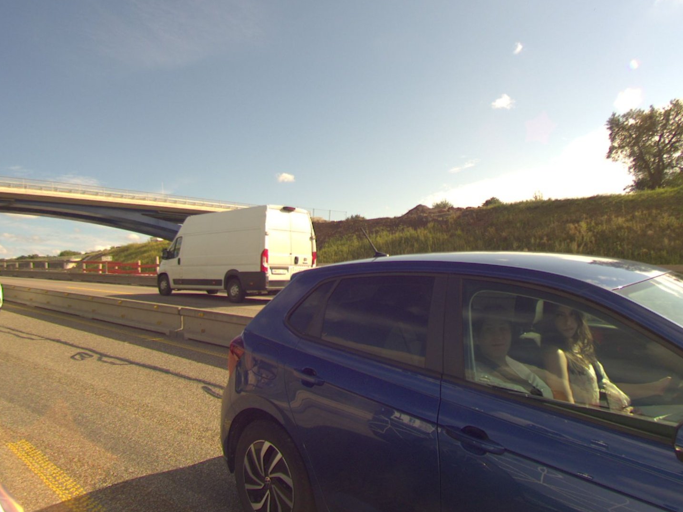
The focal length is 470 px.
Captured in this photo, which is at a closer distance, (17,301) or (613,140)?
(17,301)

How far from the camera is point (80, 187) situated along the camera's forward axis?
166 ft

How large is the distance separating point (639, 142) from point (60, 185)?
64.9 metres

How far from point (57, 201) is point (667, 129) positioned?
6842 cm

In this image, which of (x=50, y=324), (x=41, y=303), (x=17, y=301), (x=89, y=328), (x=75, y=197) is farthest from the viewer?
(x=75, y=197)

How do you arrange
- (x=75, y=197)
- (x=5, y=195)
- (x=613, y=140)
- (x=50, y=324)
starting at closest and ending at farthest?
(x=50, y=324)
(x=5, y=195)
(x=75, y=197)
(x=613, y=140)

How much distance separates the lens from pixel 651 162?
2214 inches

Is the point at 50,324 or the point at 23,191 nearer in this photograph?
the point at 50,324

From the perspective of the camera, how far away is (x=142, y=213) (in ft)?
191

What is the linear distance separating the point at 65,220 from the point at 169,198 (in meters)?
12.1

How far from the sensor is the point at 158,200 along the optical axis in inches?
2285

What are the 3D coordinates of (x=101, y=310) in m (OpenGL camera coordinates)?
(-5.17, -1.14, -10.50)

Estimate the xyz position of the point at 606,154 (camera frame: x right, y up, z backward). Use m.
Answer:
(35.97, 13.41, -62.74)

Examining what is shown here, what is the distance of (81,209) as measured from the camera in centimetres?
5295

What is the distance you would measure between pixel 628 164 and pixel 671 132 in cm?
795

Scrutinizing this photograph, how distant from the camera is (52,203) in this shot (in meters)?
50.2

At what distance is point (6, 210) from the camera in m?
51.8

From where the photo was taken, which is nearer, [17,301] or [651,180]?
[17,301]

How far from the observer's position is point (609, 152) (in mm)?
61715

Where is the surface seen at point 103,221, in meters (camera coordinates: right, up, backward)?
(-29.37, 4.20, -59.77)

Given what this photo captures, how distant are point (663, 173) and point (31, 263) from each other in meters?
67.7

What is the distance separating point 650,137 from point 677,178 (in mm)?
9779

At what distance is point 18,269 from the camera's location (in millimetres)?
41451
